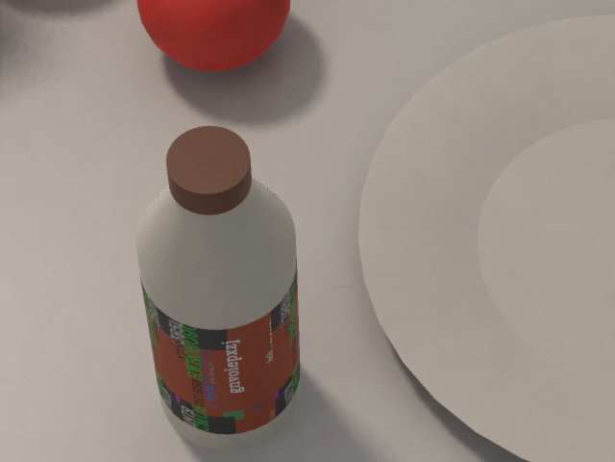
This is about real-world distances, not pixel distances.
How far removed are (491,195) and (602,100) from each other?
76 mm

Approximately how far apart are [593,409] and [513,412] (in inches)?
1.35

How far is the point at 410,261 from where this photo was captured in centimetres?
81.4

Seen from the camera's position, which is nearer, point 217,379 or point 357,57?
point 217,379

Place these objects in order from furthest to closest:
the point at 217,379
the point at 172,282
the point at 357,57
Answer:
1. the point at 357,57
2. the point at 217,379
3. the point at 172,282

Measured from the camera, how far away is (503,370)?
30.92 inches

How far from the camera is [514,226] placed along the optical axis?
0.834m

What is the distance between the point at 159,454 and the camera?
777mm

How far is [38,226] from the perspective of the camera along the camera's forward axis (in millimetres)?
842

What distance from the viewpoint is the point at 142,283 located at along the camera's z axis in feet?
2.317

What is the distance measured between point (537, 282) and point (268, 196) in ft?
0.579

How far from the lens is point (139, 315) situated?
0.815m

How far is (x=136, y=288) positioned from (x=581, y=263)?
0.198 m

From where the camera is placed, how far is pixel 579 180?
0.848 meters

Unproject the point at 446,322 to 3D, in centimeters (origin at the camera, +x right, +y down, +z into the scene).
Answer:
(6.0, 4.0, 79.8)

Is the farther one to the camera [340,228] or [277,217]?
[340,228]

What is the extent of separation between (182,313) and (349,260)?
15.5cm

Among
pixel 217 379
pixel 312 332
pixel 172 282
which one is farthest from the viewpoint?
pixel 312 332

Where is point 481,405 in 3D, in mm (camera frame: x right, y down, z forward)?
(73, 73, 772)

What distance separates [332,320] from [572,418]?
114mm

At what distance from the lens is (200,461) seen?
0.775 m

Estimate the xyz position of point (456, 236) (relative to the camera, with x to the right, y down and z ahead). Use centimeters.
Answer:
(6.7, 0.2, 82.8)
